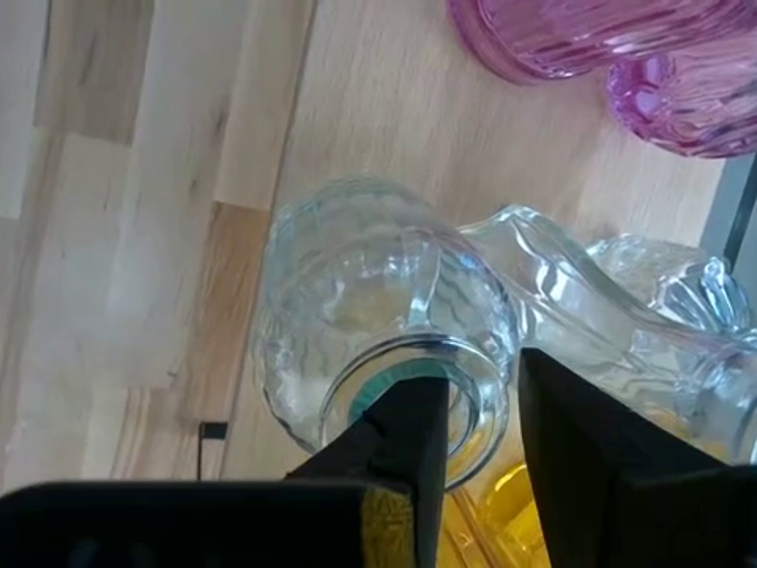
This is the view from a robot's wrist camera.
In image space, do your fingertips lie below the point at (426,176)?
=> Yes
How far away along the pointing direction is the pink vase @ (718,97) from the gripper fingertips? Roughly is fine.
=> Around 8 cm
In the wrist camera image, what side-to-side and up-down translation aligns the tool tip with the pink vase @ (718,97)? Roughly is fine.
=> 8 cm to the right, then 5 cm up
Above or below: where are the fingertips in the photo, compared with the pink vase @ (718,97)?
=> Below
